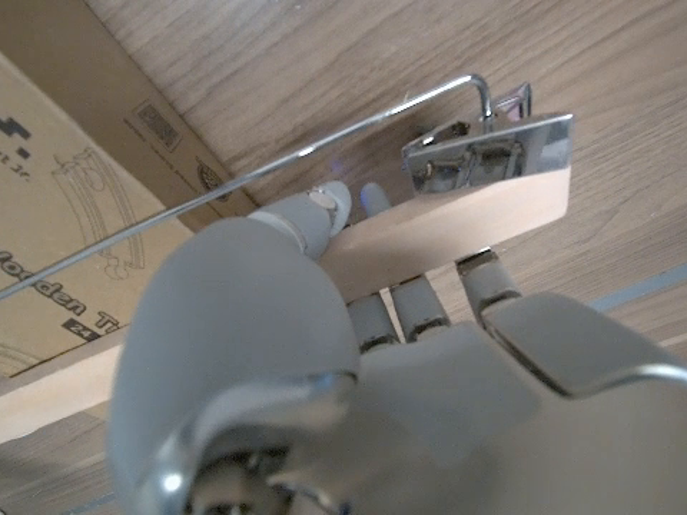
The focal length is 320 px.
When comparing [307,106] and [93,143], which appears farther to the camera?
[307,106]

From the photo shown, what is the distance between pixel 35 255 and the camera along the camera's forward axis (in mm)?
125

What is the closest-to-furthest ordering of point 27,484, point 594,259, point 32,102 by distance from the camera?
point 32,102 → point 594,259 → point 27,484

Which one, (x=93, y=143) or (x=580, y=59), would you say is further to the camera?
(x=580, y=59)

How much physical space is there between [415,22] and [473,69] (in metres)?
0.04

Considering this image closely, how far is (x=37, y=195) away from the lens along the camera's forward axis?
0.11 m

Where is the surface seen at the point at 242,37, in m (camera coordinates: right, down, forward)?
(-0.046, -0.092, 0.146)

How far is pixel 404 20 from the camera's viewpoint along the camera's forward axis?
0.486ft

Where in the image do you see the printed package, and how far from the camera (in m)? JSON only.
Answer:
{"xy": [16, 185], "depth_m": 0.109}

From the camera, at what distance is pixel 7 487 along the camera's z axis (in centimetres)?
38.5

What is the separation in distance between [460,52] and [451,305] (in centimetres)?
16.5

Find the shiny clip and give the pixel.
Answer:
[480, 150]

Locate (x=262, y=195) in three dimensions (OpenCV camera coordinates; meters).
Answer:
(-0.048, -0.034, 0.189)

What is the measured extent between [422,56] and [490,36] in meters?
0.03

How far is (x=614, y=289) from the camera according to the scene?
10.53 inches

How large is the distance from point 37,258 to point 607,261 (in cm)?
34.8

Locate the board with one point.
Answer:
(357, 251)

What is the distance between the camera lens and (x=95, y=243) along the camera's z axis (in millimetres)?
125

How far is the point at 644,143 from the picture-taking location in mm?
196

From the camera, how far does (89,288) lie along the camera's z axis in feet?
0.45
